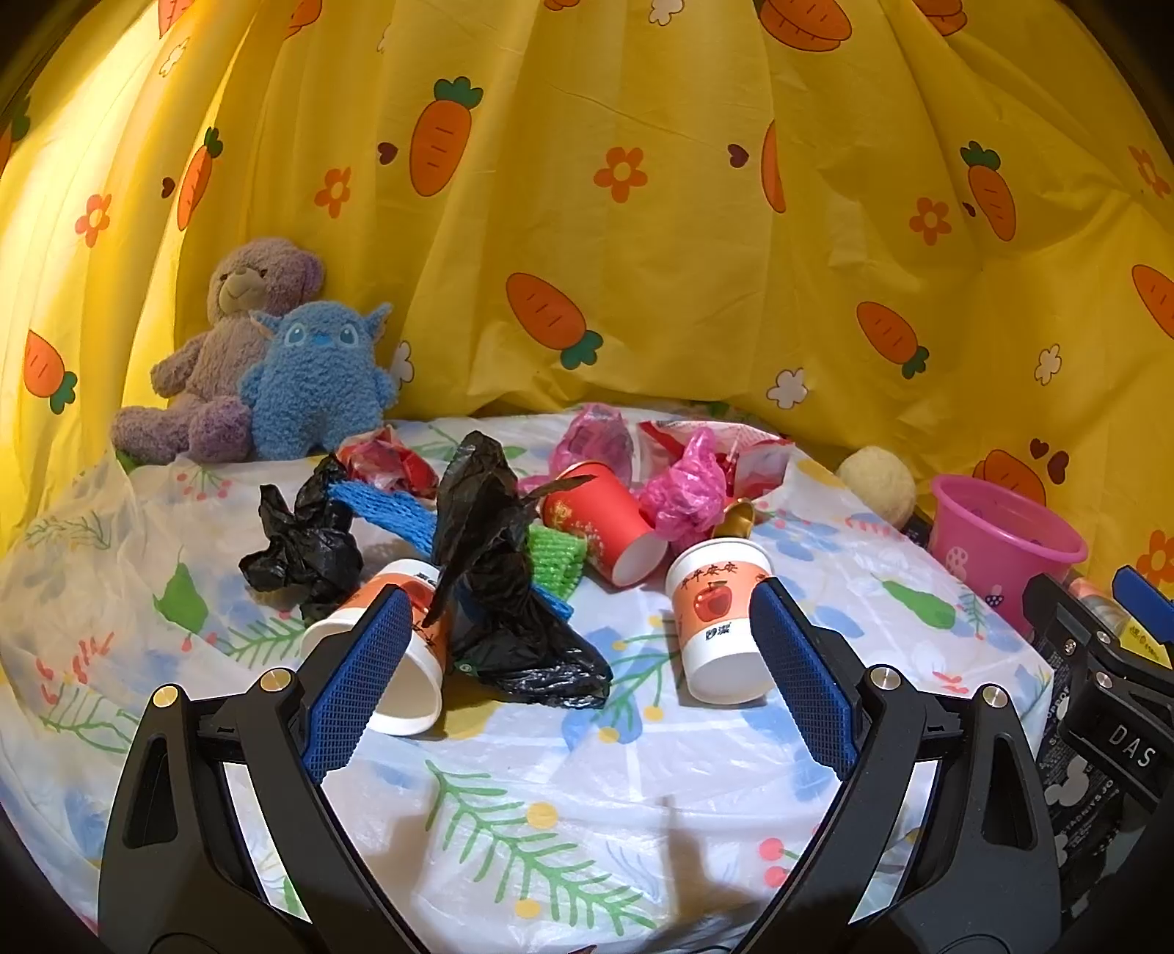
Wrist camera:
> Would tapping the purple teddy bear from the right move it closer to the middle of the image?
no
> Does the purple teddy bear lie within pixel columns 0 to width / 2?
yes
